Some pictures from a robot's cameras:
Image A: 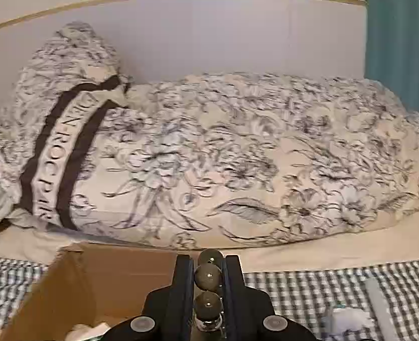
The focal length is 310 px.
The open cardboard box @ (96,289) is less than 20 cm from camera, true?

No

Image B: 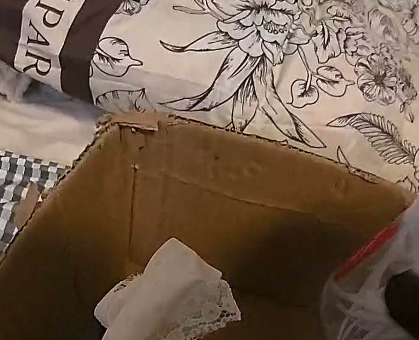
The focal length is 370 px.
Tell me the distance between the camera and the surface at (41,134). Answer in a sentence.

The camera sees the surface at (41,134) at a depth of 43.6 cm.

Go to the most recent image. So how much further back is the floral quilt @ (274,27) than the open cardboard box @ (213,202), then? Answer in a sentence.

The range offset of the floral quilt @ (274,27) beyond the open cardboard box @ (213,202) is 15.1 cm.

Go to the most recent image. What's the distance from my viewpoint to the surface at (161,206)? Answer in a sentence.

Measured from the camera, the surface at (161,206) is 26.6 cm away.

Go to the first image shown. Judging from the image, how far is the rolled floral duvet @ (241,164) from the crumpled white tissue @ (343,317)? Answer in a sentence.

The straight-line distance between the rolled floral duvet @ (241,164) and the crumpled white tissue @ (343,317) is 34.2 cm.

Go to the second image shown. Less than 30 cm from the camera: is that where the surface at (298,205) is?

Yes

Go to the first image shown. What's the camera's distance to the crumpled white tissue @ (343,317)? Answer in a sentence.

Seen from the camera, the crumpled white tissue @ (343,317) lies at a depth of 38.5 cm.

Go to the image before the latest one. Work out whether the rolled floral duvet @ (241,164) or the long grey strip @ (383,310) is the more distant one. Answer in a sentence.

Depth comparison of the rolled floral duvet @ (241,164) and the long grey strip @ (383,310): the farther is the rolled floral duvet.

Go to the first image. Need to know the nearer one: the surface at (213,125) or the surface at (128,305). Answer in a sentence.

Comparing the surface at (213,125) with the surface at (128,305), the nearer to the camera is the surface at (128,305).

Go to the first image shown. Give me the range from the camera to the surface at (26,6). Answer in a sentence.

The surface at (26,6) appears at a camera distance of 114.1 cm.

